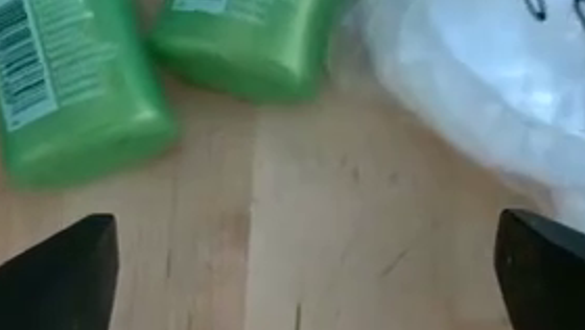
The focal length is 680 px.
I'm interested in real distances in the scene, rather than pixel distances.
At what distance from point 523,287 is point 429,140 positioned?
0.202 feet

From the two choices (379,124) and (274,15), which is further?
(379,124)

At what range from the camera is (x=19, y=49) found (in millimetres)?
135

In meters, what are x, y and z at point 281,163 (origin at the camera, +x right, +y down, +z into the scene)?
(-0.003, 0.000, 0.157)

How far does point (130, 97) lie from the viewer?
0.136 meters

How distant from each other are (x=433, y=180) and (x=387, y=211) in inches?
0.50

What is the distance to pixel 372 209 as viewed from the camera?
0.154 meters

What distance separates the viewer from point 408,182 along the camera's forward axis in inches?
6.14

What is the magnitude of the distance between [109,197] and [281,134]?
4.2cm

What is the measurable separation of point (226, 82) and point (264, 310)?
0.050 meters

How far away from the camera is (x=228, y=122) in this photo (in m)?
0.159

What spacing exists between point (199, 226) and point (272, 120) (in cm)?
3.0

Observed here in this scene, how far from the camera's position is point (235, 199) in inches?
6.10

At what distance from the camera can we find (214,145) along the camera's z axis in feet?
0.519

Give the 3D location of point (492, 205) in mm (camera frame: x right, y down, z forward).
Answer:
(44, 9, 155)

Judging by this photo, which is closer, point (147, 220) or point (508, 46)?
point (508, 46)

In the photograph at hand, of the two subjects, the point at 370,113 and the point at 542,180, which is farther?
the point at 370,113

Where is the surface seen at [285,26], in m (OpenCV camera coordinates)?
(-0.002, -0.029, 0.139)

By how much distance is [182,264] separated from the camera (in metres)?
0.152

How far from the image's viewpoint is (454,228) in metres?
0.153
